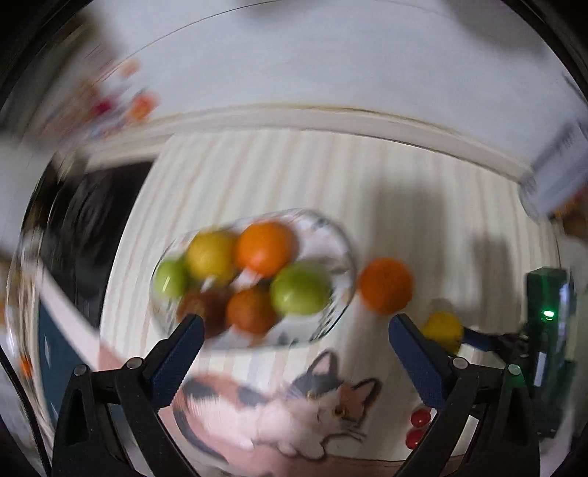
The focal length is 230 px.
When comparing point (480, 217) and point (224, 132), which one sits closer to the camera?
point (480, 217)

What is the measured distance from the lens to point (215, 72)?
257 mm

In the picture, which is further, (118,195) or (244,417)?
(118,195)

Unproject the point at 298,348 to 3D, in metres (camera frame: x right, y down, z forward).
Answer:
(0.003, 0.120, 0.255)

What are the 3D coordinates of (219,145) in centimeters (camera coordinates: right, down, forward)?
(-14.2, -19.5, 37.2)

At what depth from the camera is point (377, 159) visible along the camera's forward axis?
1.020 ft

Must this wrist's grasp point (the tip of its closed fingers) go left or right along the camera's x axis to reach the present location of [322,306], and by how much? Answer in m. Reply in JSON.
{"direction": "right", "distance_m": 0.029}

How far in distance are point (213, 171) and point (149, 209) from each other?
0.149 meters

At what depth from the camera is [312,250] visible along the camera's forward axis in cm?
27.7

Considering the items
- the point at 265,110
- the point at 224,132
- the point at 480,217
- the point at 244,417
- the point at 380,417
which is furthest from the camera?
the point at 224,132

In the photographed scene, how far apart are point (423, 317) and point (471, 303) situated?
0.261 ft

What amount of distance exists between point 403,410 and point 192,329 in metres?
0.272

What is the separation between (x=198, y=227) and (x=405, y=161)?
0.339m

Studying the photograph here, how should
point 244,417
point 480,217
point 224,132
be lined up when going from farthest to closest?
point 224,132
point 480,217
point 244,417

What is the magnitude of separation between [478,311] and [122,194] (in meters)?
0.692

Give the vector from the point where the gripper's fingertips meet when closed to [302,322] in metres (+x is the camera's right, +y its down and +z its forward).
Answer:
(0.008, 0.049, 0.119)

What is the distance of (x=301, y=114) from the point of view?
32.2 cm

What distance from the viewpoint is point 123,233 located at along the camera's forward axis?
0.357 meters

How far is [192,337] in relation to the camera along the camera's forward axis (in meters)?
0.094

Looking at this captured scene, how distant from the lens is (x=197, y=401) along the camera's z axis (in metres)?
0.249

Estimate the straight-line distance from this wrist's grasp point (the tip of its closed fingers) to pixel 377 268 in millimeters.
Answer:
128

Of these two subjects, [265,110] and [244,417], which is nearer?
[244,417]

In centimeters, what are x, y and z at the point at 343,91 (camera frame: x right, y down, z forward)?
(7.0, -23.4, 26.8)

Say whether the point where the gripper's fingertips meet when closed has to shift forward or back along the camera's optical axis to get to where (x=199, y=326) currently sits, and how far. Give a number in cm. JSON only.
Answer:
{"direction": "back", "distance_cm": 2.8}

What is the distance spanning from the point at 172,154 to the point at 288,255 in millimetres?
353

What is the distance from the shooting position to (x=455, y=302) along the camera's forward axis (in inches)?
9.30

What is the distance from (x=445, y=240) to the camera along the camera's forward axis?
0.261 m
